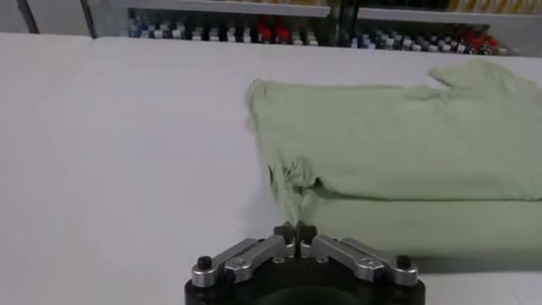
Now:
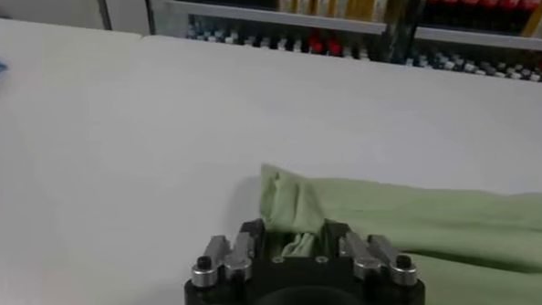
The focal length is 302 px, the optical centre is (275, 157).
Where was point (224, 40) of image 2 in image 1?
[171, 34]
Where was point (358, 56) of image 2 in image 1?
[306, 39]
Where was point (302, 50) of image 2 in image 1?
[252, 38]
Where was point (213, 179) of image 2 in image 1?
[209, 174]
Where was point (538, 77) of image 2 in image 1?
[464, 47]
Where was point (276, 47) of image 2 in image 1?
[225, 37]
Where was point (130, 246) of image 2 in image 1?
[148, 246]
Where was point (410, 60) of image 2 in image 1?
[355, 40]
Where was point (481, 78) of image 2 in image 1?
[422, 55]
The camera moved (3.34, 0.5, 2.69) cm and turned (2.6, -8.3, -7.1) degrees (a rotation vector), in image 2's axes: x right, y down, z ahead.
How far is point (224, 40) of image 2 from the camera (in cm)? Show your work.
In image 1: (171, 34)
Lens distortion: small
Without the rotation = (171, 34) rotated by (-2.6, 8.3, 7.1) degrees = (233, 45)
Shift in x = 233 - 224 = 9 px, too small to triangulate
Estimated depth: about 128.3 cm
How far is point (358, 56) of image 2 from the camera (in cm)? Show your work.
In image 1: (306, 39)
Lens distortion: small
Without the rotation = (306, 39) rotated by (-2.6, 8.3, 7.1) degrees = (364, 59)
Shift in x = 364 - 358 = 6 px, too small to triangulate
Estimated depth: about 132.1 cm
